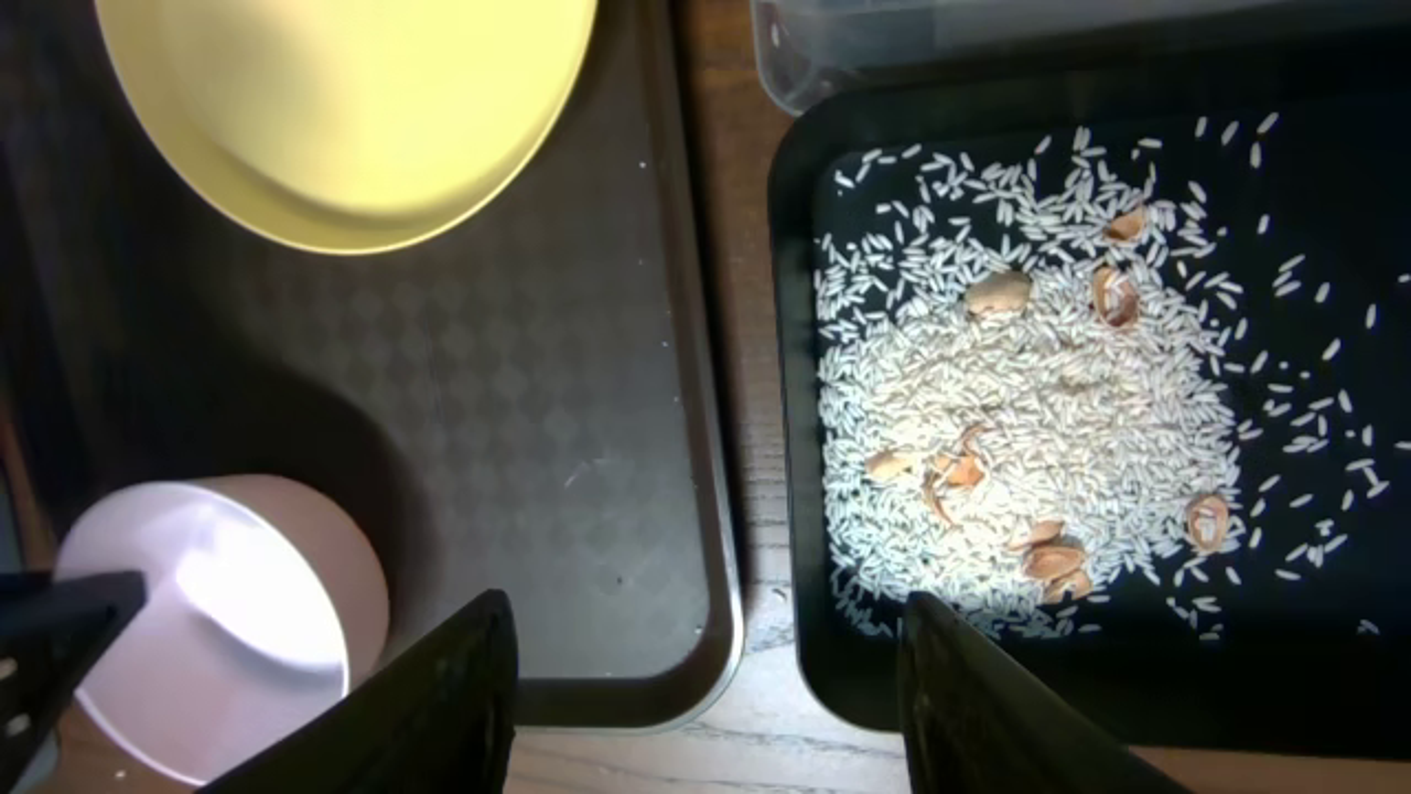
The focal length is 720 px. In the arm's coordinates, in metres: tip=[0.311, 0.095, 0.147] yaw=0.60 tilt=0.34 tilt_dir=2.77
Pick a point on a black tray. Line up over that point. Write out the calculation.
Black tray: at (1295, 687)
Spot straight below the gripper: (788, 430)
Gap right in the image ≈ 0.162 m
Gap up in the image ≈ -0.075 m
Image right, in the arm's axes = (cos(yaw), sin(yaw)) = (cos(0.60), sin(0.60)) = (0.825, 0.565)
Image up, in the arm's axes = (-sin(yaw), cos(yaw)) = (-0.565, 0.825)
Move = gap right × image right + gap up × image up = 0.162 × (0.825, 0.565) + (-0.075) × (-0.565, 0.825) = (0.176, 0.030) m
Goal = tip + move = (0.311, 0.095) + (0.176, 0.030) = (0.487, 0.125) m
Distance to move = √(0.176² + 0.030²) = 0.179 m
Lined up already (within 0.02 m)? 0.179 ≥ 0.02, so no
